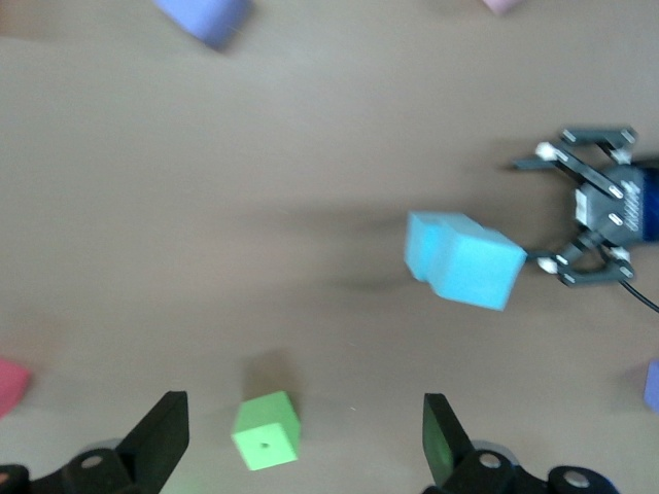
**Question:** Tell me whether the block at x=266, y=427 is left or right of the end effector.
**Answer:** left

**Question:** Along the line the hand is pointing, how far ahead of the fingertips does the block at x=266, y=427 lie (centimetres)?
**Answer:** 28.8

